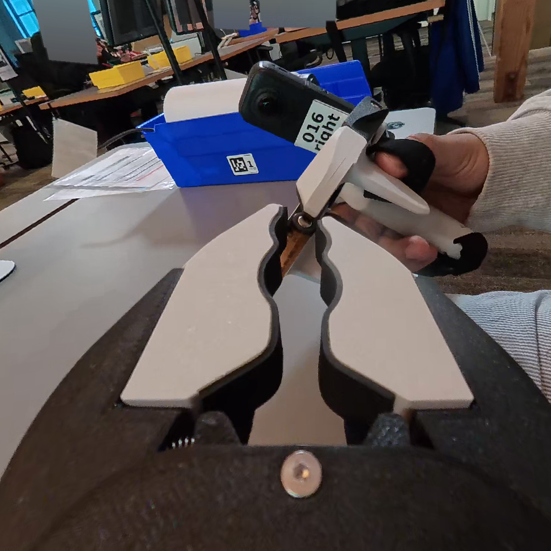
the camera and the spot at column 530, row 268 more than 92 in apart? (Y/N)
N
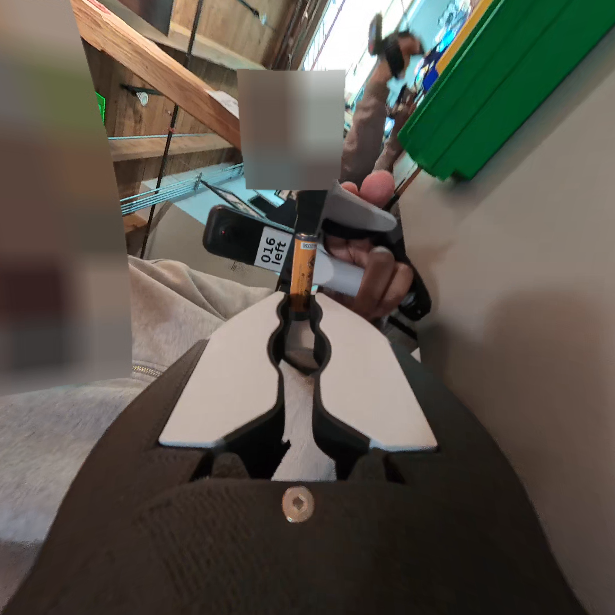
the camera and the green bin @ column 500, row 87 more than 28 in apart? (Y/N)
N
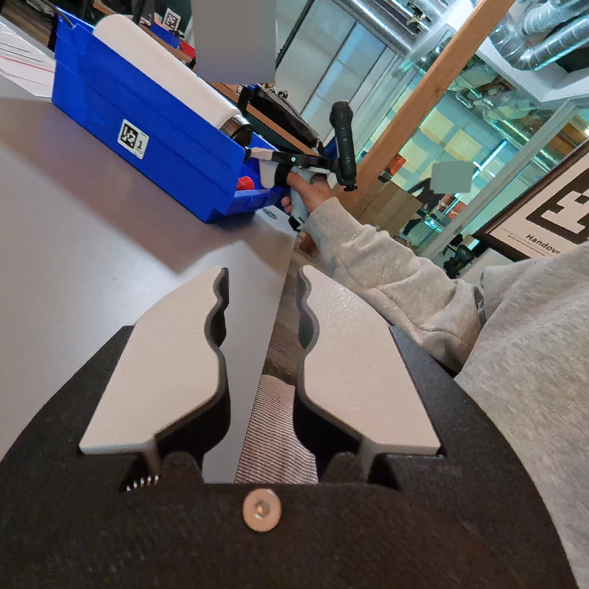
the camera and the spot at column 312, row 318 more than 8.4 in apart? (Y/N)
N
